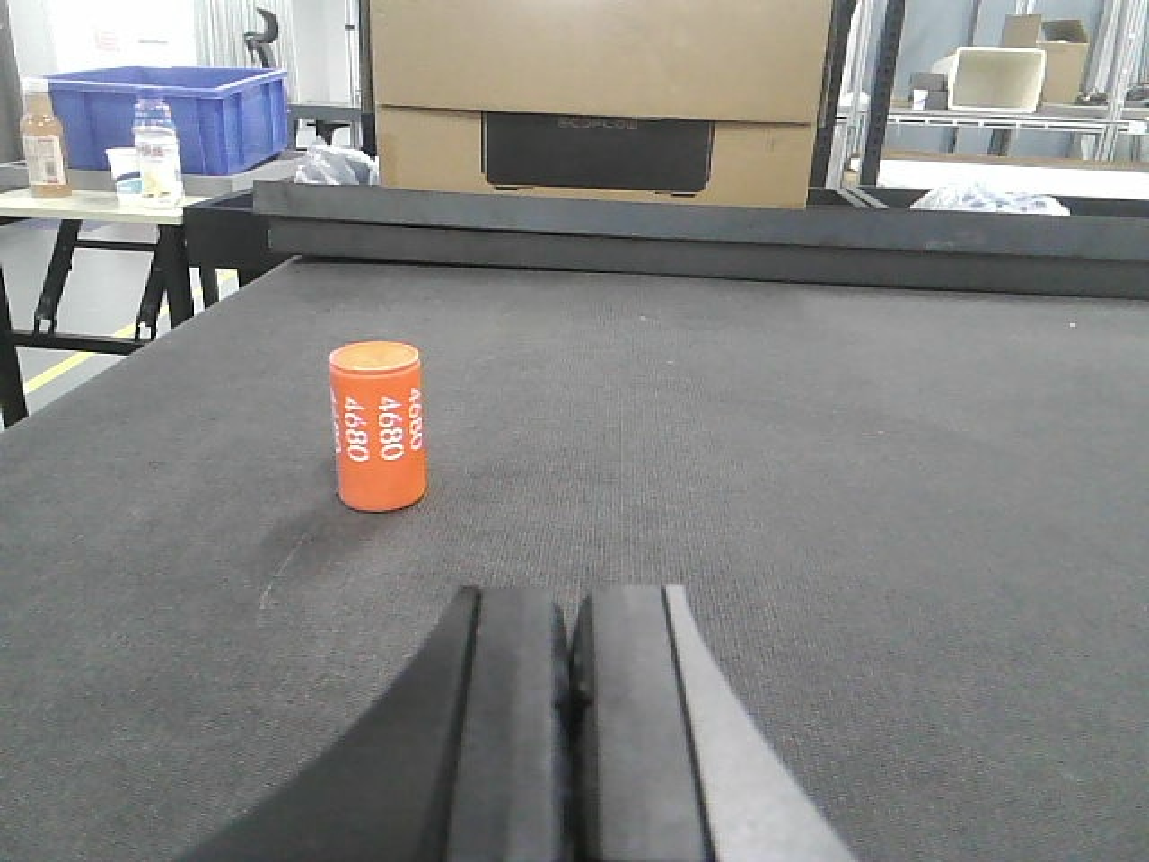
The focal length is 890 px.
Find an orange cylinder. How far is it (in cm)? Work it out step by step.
Pixel: (379, 430)
Endpoints: (373, 341), (383, 511)
Apparent size = √((383 − 373)² + (511 − 341)²) = 170 px
Real size ≈ 8.9 cm
Depth = focal length × real size / apparent size = 890 × 8.9 / 170 = 46.6 cm
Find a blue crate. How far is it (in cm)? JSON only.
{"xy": [178, 105], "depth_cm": 149.2}
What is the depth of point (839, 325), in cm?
81.5
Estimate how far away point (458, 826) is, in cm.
7.1
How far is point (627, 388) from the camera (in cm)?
64.6
